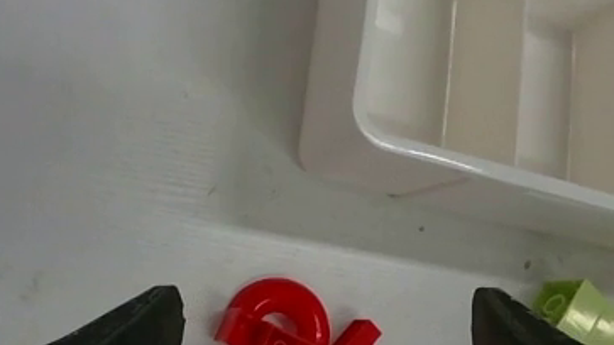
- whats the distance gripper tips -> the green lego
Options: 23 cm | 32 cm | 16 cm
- 23 cm
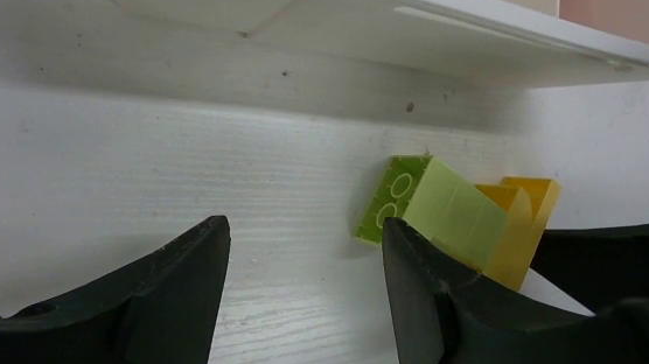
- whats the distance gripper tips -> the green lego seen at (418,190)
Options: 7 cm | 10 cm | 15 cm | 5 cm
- 7 cm
